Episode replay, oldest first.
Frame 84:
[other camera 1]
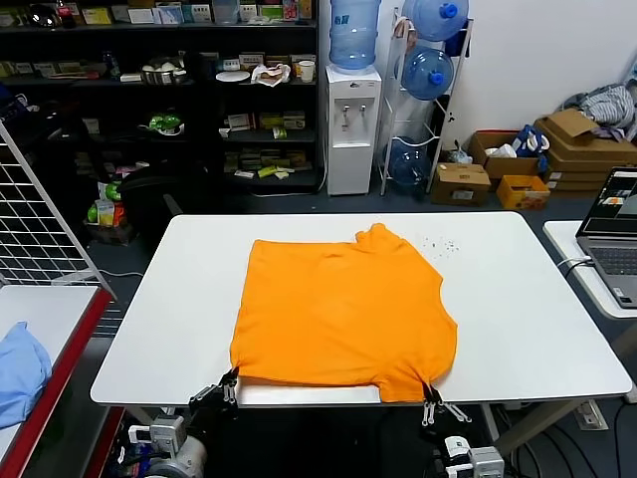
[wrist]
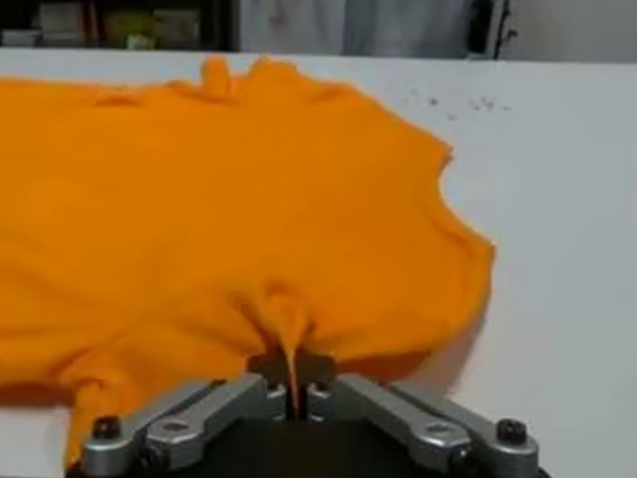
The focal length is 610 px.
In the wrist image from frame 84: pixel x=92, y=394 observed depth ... 27 centimeters.
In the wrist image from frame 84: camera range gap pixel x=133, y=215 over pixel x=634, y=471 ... 13 centimeters.
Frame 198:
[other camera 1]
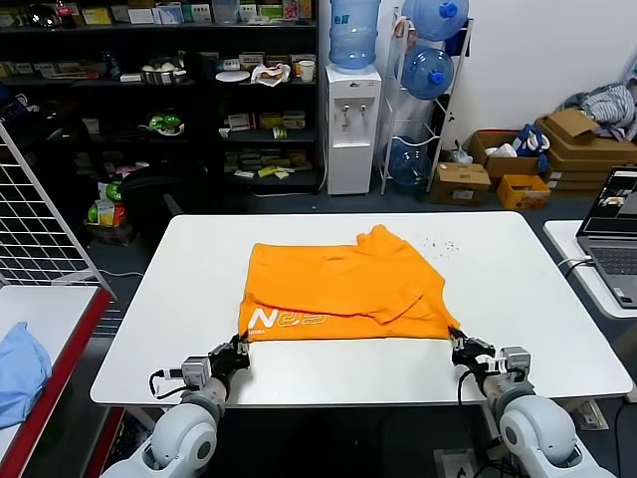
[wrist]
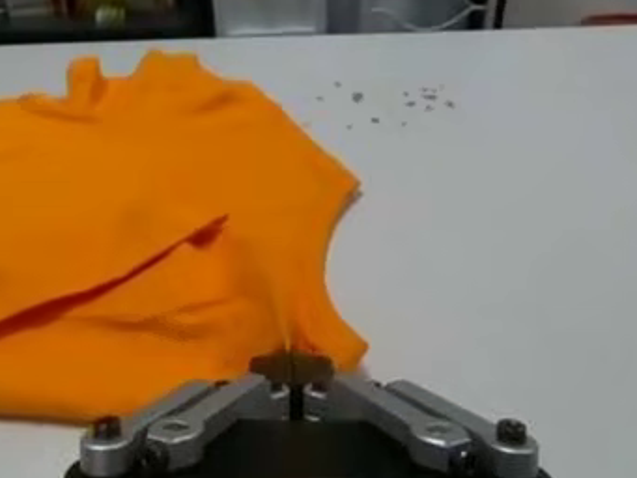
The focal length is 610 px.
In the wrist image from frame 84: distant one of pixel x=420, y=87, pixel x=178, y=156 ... Pixel x=420, y=87.
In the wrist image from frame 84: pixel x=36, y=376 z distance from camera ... 27 centimeters.
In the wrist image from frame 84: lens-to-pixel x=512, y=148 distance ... 54 centimeters.
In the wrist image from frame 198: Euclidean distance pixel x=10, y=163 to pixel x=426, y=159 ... 28 centimeters.
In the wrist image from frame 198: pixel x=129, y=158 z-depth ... 40 centimeters.
